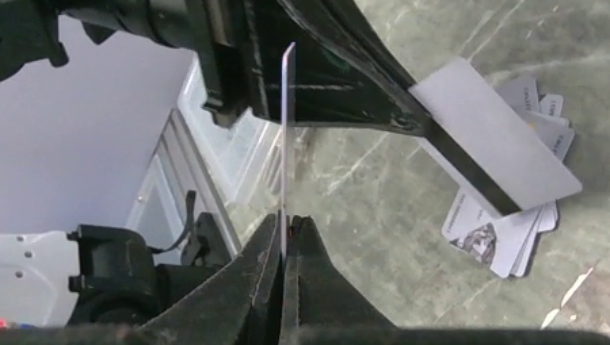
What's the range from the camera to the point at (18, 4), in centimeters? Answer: approx. 27.2 cm
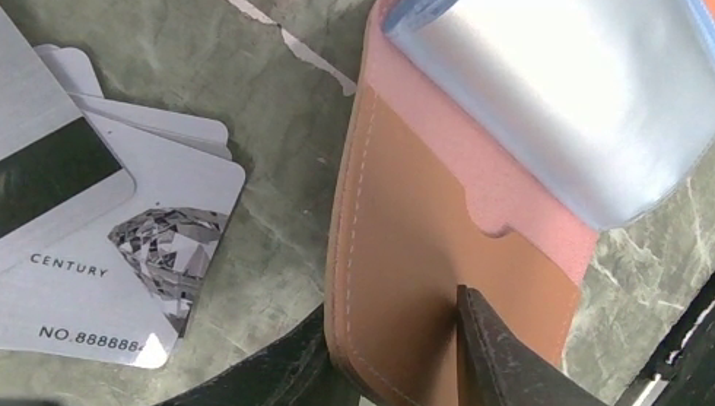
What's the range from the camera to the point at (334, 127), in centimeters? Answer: approx. 15.6 cm
